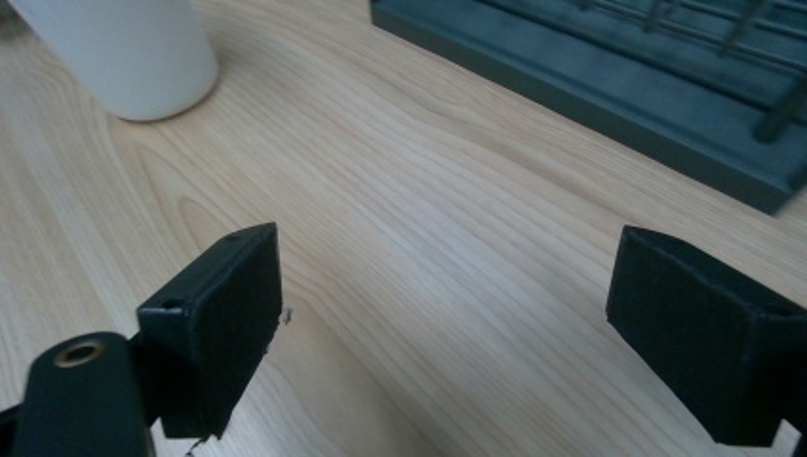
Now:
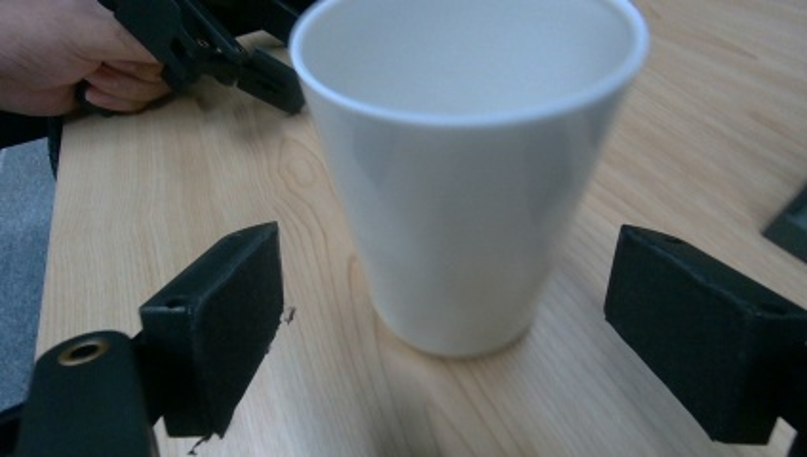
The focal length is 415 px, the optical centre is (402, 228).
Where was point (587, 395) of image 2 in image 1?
[240, 119]
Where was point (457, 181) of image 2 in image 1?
out of view
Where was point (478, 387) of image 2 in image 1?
[173, 132]
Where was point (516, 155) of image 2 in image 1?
out of view
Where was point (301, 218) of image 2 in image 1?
[54, 77]
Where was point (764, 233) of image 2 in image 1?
[371, 21]
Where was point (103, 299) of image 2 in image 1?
out of view
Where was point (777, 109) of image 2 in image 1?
out of view
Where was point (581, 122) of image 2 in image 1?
out of view
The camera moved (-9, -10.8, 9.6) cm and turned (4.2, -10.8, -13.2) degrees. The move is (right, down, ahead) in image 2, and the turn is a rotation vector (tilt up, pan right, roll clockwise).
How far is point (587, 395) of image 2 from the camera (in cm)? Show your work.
Same point in image 1: (240, 119)
Lens distortion: small
With the camera's turn undone = (240, 119) rotated by (-4.2, 10.8, 13.2) degrees = (350, 132)
Parallax in y = 132 - 395 = -263 px
Pixels from centre = 132 - 228 = -96 px
Depth = (focal length * move down - pixels from centre * move ahead) / parallax = (415 * (-10.8) - (-96) * 9.6) / (-263) = (-4482 - (-921.6)) / (-263) = -3560.4 / (-263) = 13.5 cm
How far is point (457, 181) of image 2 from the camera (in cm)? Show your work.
Same point in image 1: out of view, so can't triangulate
Depth ~ 7.7 cm
